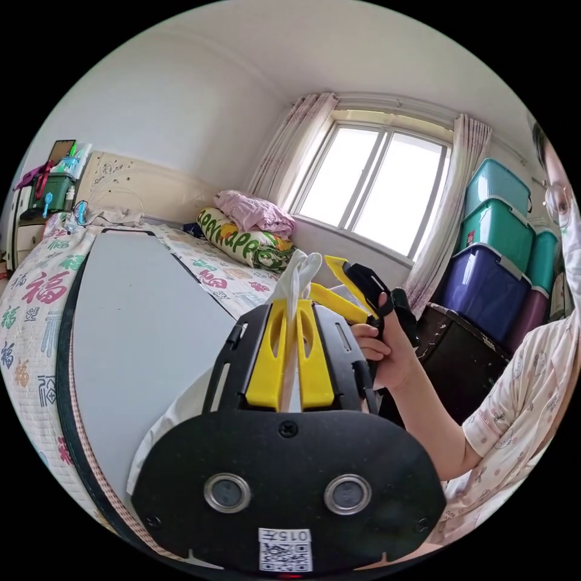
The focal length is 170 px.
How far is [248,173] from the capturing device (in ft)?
8.175

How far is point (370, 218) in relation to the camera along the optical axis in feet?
6.407

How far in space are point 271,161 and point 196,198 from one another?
1325 mm

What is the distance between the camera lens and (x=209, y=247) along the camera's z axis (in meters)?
1.760

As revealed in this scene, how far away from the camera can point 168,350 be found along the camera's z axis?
0.396 metres

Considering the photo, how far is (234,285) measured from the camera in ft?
3.526

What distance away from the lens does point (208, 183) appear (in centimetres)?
217.6

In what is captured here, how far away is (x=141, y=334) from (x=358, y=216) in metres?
2.406

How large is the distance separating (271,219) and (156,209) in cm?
172.6

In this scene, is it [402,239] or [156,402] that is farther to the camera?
[402,239]

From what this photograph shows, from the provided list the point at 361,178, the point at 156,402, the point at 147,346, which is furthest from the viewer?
the point at 361,178

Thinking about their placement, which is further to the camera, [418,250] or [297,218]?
[297,218]

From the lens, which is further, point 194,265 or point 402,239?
point 402,239

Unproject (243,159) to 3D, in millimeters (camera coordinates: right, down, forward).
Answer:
(-850, -2413, 2351)

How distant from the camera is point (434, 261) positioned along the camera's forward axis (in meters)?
1.182

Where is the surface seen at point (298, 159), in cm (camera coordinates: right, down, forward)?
(9.1, -198.5, 199.6)

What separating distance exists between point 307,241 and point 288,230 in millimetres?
283

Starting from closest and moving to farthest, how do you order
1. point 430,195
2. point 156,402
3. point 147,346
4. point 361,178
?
1. point 156,402
2. point 147,346
3. point 430,195
4. point 361,178

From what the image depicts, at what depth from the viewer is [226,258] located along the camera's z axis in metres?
1.683

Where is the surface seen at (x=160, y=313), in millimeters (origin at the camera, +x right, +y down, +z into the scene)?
(-471, 62, 499)

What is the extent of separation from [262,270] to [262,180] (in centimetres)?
162.0

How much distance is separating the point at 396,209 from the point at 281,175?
5.407 ft

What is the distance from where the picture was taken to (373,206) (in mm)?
1914
